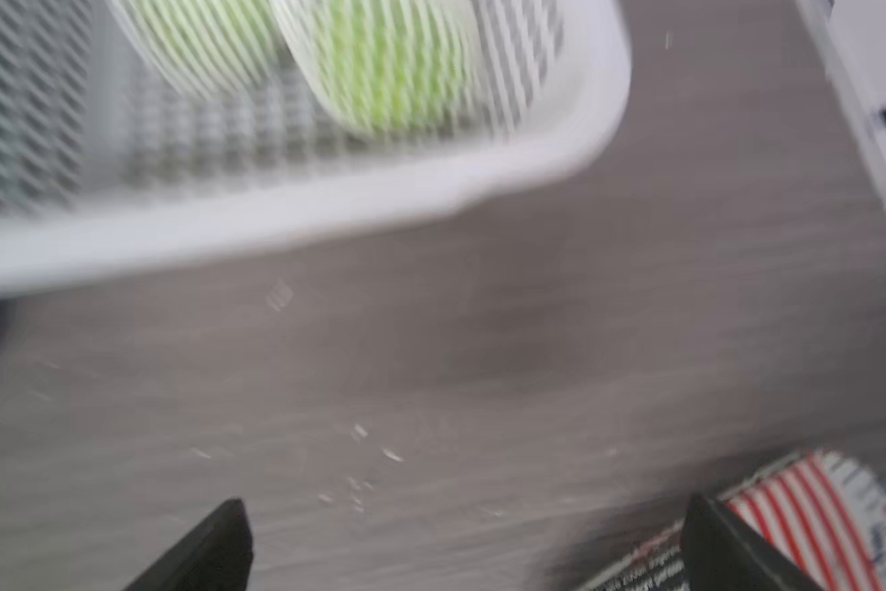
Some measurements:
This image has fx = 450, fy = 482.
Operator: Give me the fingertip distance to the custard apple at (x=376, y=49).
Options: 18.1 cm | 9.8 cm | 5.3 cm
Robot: 18.1 cm
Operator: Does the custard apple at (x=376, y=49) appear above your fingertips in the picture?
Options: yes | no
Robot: yes
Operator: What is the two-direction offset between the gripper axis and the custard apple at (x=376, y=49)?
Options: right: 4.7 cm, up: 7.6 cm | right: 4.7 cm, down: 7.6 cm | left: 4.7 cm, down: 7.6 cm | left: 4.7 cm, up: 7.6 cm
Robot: left: 4.7 cm, up: 7.6 cm
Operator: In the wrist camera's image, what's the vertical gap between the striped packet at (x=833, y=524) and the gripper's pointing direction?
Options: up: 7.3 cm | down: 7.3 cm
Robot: down: 7.3 cm
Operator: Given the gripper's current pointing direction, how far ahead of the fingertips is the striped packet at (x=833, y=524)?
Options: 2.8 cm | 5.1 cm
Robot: 5.1 cm
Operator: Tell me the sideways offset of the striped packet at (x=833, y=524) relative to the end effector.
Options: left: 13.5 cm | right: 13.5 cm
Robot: right: 13.5 cm
